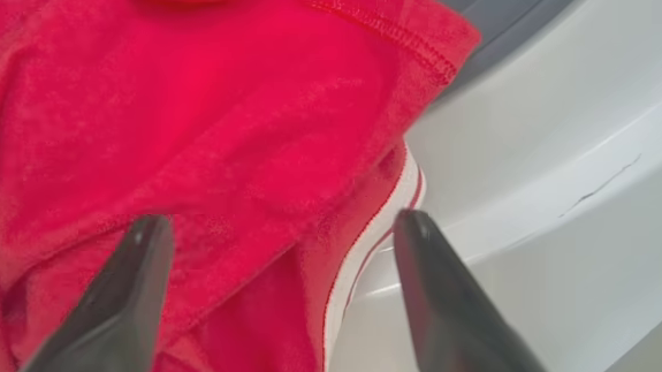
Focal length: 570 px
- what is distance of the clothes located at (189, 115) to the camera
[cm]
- The clothes located at (189, 115) sits about 17.5cm away.
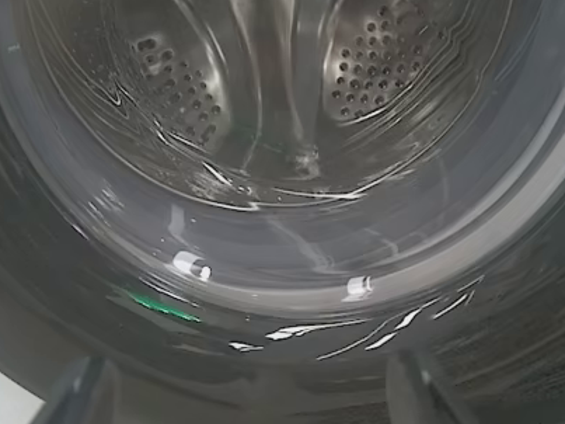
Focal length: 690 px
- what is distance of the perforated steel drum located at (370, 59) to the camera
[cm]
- The perforated steel drum located at (370, 59) sits about 40.6cm away.
